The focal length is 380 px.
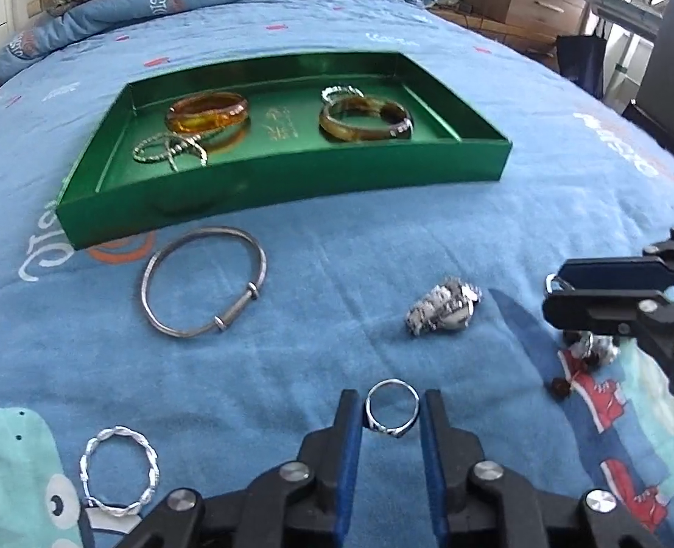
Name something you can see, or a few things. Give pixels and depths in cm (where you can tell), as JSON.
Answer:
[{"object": "green tray", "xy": [287, 177], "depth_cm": 21.0}, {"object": "small silver ring", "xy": [393, 413]}, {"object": "silver bangle", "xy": [204, 280]}, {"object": "twisted silver ring", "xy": [119, 470]}, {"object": "silver watch", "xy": [444, 307], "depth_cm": 16.6}]

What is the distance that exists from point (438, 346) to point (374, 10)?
38.00 inches

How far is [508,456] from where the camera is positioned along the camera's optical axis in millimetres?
129

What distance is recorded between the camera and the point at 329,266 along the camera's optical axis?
0.19 metres

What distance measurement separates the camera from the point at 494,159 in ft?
0.78

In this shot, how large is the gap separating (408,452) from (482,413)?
1.45 inches

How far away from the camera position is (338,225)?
0.21 metres

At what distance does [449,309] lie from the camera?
16.8cm

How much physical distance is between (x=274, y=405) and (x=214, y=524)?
0.08m

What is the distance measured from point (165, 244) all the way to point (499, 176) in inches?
9.00

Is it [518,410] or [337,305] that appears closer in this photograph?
[518,410]

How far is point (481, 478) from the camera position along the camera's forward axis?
0.229ft

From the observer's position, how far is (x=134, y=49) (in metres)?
0.56

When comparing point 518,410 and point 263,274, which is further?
point 263,274

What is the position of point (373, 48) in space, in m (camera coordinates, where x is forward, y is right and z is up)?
(0.503, 0.044, 0.351)

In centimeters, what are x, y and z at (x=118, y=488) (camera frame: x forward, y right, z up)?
(11.9, -9.7, -8.6)

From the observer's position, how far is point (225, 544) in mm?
65

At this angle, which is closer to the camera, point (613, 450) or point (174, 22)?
point (613, 450)
